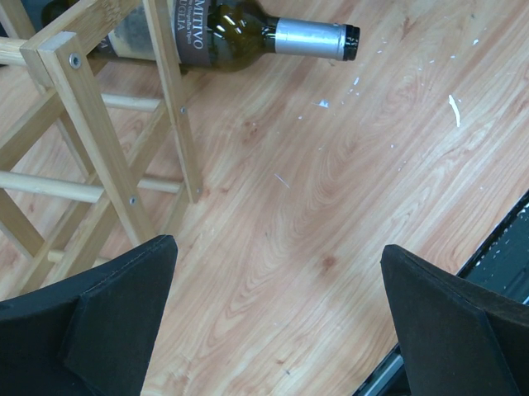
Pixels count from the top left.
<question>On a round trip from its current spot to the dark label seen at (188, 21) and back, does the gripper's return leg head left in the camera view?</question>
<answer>no</answer>
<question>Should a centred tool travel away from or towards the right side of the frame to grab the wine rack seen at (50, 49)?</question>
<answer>away from</answer>
